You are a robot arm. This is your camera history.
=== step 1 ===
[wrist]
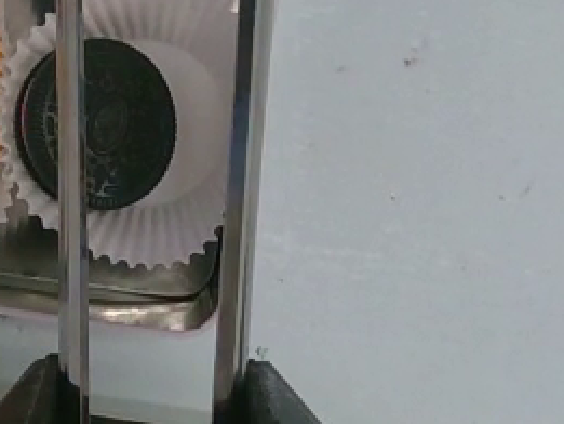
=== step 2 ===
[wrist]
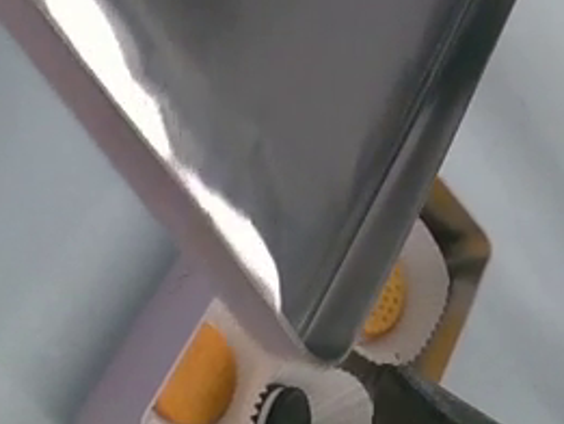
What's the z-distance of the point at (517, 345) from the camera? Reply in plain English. From the viewpoint of this photo, the point at (517, 345) is 49.5cm away.
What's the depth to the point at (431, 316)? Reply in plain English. From the lens, the point at (431, 316) is about 40.4cm away.
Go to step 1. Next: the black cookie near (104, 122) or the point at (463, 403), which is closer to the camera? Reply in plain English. Looking at the black cookie near (104, 122) and the point at (463, 403), the camera sits closer to the black cookie near (104, 122).
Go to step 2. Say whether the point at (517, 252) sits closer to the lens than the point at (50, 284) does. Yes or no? No
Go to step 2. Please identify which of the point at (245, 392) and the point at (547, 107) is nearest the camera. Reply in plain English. In the depth comparison of the point at (245, 392) and the point at (547, 107), the closer one is the point at (245, 392).
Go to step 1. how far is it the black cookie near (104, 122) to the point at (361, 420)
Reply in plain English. The estimated distance from the point at (361, 420) to the black cookie near (104, 122) is 12.5cm.
